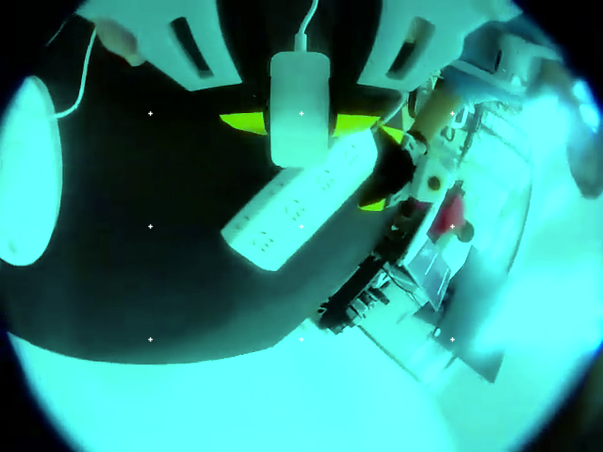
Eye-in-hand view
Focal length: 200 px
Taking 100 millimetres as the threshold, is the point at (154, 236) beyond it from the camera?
yes

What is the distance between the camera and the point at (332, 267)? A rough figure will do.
~487 millimetres

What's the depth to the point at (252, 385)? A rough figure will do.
~418 millimetres

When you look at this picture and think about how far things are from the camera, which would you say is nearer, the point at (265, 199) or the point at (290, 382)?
the point at (265, 199)

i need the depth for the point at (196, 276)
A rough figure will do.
~200 millimetres

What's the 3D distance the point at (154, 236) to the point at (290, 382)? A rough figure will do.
~681 millimetres

